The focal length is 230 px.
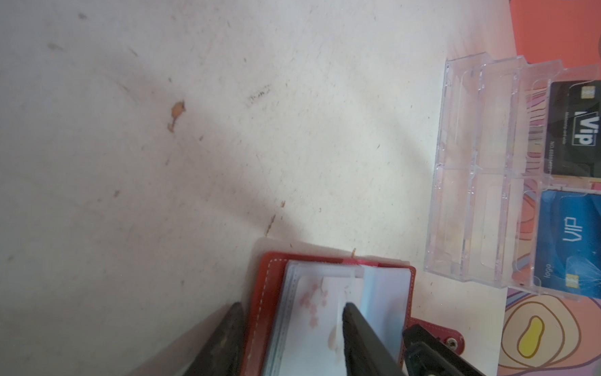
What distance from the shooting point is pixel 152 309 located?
0.076 metres

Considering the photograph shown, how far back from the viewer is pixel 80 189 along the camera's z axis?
0.063 metres

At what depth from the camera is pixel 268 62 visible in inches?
3.90

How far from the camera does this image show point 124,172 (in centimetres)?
6.9

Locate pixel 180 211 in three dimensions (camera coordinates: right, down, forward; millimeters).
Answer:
(-43, 8, 80)

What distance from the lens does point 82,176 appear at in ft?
0.205

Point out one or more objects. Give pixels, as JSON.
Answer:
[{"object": "blue card", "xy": [575, 242]}, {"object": "clear stand", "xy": [473, 171]}, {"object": "black card", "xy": [580, 129]}]

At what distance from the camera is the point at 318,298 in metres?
0.111

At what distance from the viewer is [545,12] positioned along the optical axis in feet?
1.449

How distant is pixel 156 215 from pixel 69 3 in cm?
5.8

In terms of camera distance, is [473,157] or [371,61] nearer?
[371,61]

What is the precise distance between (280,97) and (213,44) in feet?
0.107

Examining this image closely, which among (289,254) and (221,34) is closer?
(221,34)

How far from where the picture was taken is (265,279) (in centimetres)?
9.7

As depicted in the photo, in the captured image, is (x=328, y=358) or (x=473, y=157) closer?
(x=328, y=358)

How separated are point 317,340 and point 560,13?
2.255ft

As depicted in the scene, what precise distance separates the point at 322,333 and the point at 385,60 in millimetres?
163

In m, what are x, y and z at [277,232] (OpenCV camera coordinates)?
(-0.011, 0.020, 0.108)
